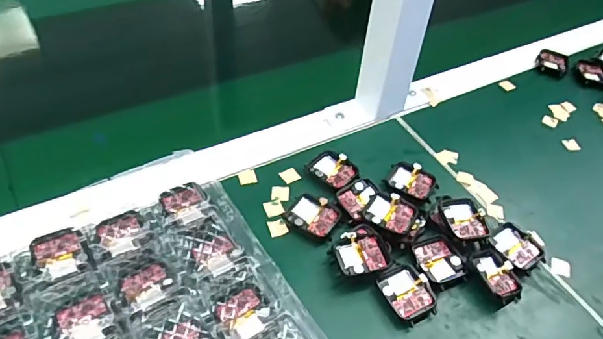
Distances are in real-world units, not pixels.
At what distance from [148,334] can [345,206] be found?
18.8 cm

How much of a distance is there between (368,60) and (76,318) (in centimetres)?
34.2

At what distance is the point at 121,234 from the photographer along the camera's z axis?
390mm

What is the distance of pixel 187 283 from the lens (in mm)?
361

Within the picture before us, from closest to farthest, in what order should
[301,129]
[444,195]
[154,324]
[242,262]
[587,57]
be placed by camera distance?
[154,324], [242,262], [444,195], [301,129], [587,57]

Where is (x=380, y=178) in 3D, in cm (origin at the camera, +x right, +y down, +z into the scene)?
(7.4, 0.8, 45.9)

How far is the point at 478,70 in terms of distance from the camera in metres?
0.599

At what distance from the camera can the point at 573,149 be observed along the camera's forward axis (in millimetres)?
516

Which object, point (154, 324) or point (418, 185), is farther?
point (418, 185)

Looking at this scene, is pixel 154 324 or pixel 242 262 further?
pixel 242 262

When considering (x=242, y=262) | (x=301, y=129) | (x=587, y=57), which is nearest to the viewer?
(x=242, y=262)

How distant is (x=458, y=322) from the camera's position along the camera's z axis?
14.75 inches

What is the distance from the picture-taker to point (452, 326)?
37.1 centimetres

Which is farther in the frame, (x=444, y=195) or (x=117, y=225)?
(x=444, y=195)

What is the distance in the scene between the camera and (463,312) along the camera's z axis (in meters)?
0.380

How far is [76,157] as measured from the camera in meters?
1.145

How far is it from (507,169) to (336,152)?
18.4 cm

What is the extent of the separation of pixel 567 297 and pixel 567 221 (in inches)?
3.37

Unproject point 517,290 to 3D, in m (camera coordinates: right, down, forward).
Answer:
(0.175, 0.098, 0.390)

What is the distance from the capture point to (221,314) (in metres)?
0.348

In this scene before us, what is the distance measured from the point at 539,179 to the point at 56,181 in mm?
979

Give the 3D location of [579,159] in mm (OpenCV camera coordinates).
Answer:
(295, -11, 510)
